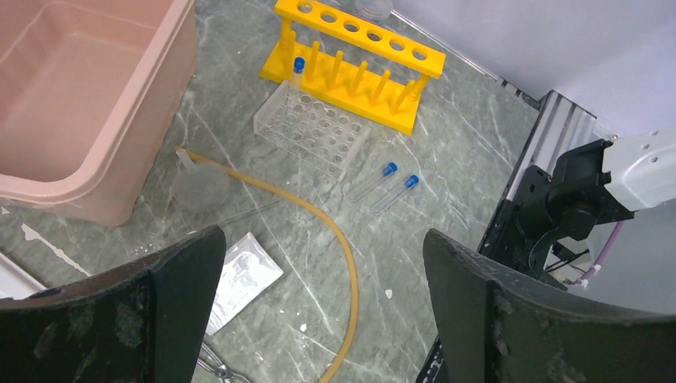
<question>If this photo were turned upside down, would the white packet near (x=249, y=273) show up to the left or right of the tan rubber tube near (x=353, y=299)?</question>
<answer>right</answer>
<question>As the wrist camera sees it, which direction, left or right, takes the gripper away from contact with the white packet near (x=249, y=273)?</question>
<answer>right</answer>
